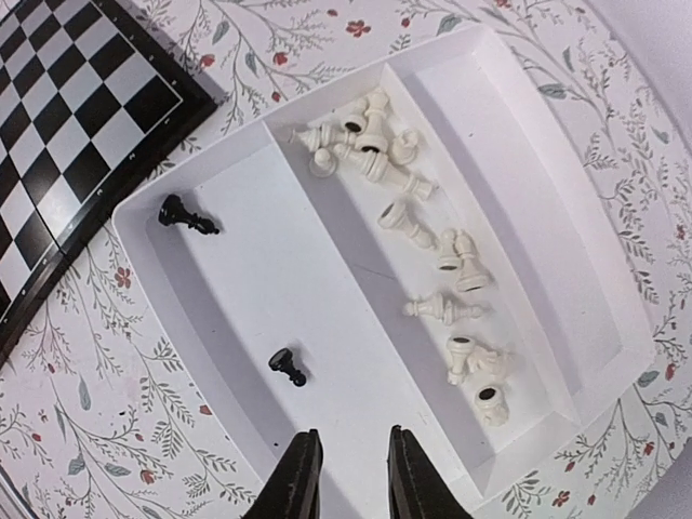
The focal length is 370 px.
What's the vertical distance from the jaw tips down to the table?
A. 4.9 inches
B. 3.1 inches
A
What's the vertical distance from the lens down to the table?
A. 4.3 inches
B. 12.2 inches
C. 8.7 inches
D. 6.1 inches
C
